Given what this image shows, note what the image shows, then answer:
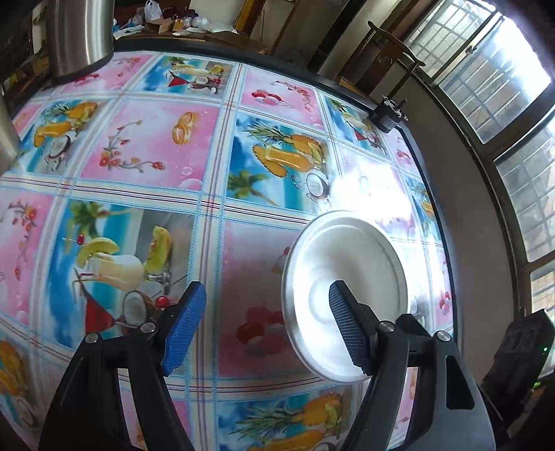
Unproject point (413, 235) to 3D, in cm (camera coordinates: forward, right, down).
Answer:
(26.2, 21.8, 1.2)

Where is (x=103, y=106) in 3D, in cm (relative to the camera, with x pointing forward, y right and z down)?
(17.2, -19.9, -14.8)

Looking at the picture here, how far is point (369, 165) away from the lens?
290 millimetres

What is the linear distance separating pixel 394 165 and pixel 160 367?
1.337ft

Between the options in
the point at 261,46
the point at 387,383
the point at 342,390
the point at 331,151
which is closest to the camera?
the point at 387,383

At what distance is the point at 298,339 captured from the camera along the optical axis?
107 millimetres

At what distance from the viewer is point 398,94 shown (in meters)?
1.050

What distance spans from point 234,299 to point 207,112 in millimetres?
203

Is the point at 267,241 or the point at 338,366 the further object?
the point at 267,241

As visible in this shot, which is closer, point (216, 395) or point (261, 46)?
point (216, 395)

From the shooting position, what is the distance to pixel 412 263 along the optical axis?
0.788 feet

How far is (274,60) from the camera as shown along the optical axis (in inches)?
13.06

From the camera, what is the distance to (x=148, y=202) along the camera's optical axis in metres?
0.155

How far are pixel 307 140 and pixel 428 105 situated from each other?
4.146 feet

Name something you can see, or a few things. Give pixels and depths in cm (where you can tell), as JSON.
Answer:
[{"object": "white bowl", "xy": [350, 263], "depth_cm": 18.1}, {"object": "wooden chair", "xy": [392, 52]}, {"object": "fruit-pattern cloth", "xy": [156, 146], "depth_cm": 17.8}]

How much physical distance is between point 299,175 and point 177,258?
15.0cm

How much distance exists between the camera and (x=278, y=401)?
0.128 m

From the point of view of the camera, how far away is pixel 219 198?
0.586 feet
